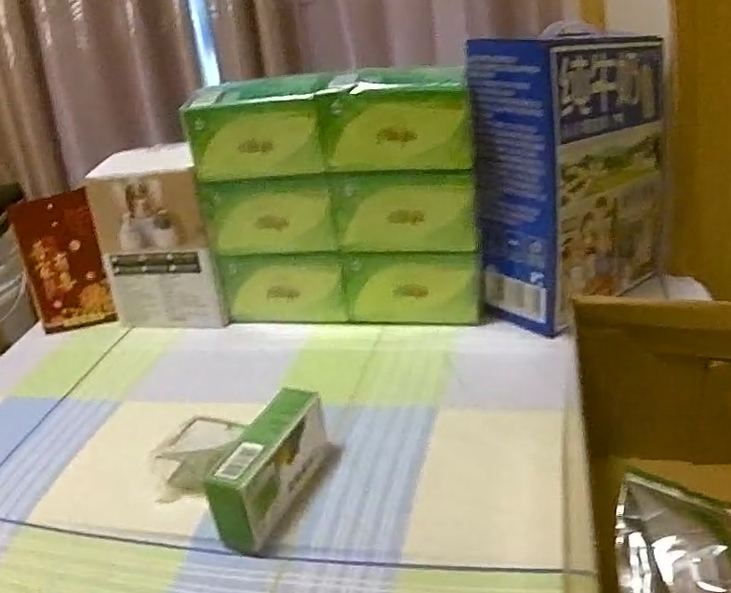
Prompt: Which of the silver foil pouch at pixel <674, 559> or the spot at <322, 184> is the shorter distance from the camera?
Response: silver foil pouch at pixel <674, 559>

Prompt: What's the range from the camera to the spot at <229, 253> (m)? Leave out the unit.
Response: 0.693

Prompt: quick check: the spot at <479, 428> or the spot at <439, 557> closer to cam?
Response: spot at <439, 557>

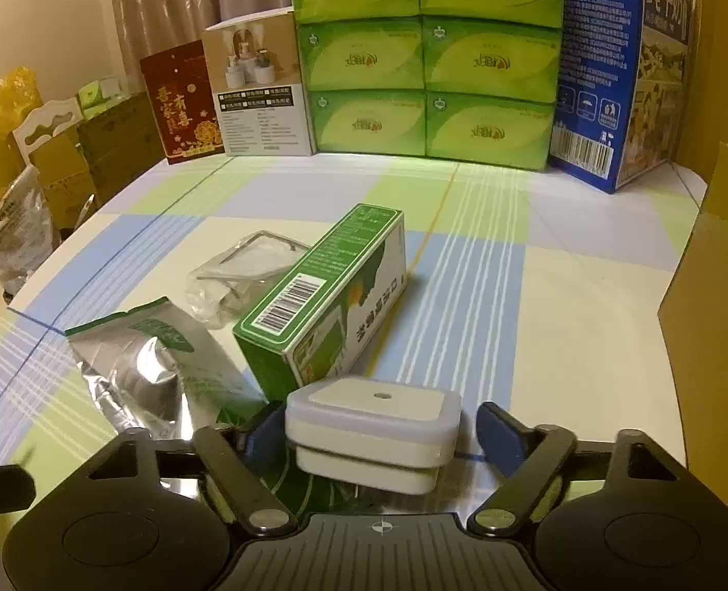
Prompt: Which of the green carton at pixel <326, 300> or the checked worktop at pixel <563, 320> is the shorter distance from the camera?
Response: green carton

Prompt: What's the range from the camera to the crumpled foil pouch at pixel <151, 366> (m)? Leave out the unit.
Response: 0.161

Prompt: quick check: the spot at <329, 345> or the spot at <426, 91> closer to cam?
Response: spot at <329, 345>

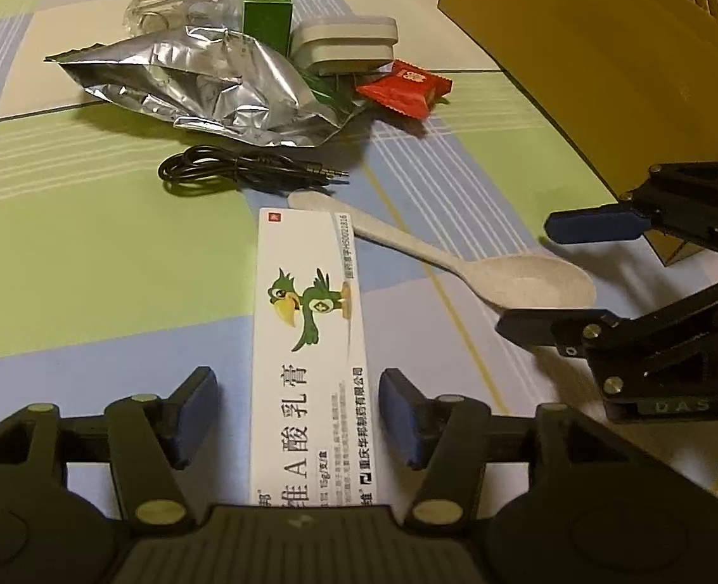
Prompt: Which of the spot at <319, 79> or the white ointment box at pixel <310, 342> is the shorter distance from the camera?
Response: white ointment box at pixel <310, 342>

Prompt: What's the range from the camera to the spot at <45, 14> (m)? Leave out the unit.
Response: 0.287

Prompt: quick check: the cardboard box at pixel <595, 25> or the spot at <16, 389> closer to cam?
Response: spot at <16, 389>

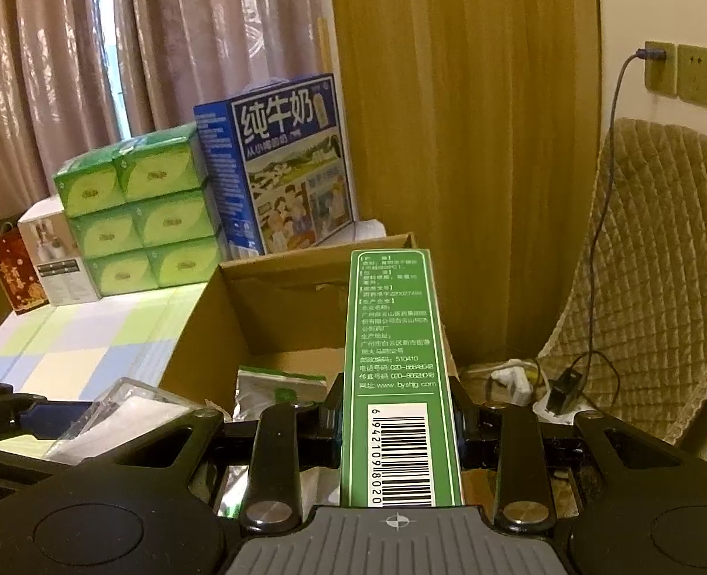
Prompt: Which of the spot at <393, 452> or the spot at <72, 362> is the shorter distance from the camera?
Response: spot at <393, 452>

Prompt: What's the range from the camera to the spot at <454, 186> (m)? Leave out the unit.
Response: 0.776

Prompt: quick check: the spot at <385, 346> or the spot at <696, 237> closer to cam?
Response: spot at <385, 346>

